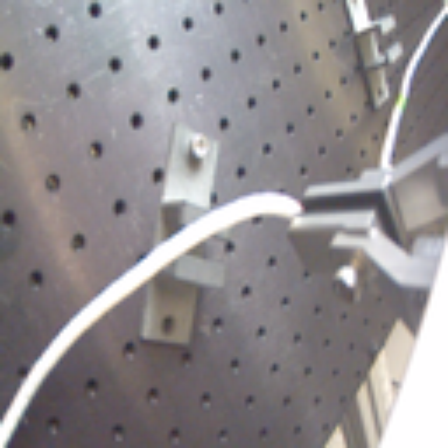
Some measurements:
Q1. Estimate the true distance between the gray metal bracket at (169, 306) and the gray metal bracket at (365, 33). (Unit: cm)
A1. Approx. 24.4 cm

